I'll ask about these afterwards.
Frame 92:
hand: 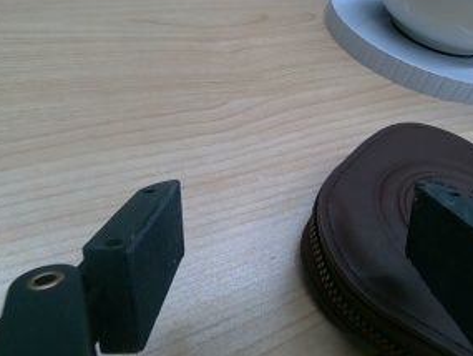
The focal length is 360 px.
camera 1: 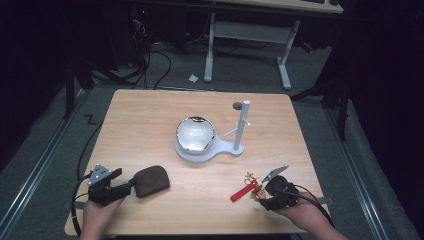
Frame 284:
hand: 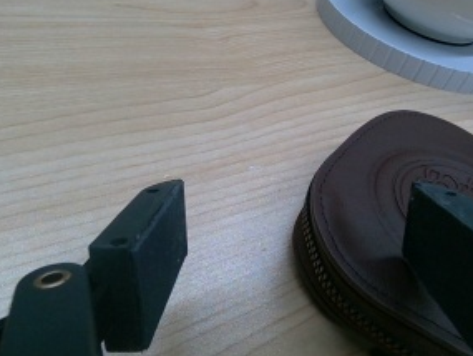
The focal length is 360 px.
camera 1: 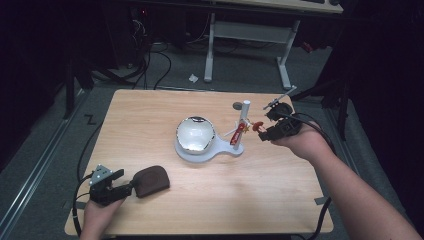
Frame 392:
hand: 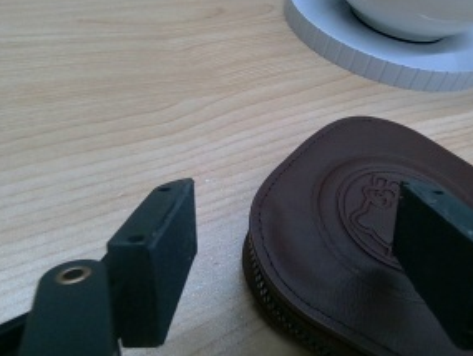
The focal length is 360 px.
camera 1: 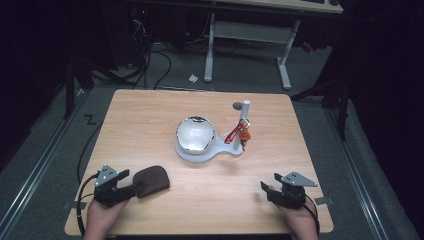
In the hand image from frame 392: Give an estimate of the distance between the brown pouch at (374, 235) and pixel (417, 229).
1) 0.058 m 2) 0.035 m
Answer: 2)
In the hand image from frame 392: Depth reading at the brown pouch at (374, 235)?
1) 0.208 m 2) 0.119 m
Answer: 2)
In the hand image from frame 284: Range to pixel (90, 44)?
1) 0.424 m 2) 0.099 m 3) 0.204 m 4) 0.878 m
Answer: 3)
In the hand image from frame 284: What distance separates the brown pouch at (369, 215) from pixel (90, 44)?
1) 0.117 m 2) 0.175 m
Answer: 2)
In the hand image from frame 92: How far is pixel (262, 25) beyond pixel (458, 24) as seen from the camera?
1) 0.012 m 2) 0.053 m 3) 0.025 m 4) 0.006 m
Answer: 2)
